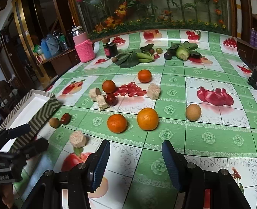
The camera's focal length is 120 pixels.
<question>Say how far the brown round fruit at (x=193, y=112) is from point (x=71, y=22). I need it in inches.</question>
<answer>72.6</answer>
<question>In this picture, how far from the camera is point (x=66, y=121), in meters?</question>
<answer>0.225</answer>
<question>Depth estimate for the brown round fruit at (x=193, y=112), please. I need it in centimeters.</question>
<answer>16.0</answer>
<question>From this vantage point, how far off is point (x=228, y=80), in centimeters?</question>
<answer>22.5</answer>
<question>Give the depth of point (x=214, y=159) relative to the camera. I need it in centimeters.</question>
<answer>11.4</answer>
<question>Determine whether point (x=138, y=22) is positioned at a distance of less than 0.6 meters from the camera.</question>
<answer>No</answer>
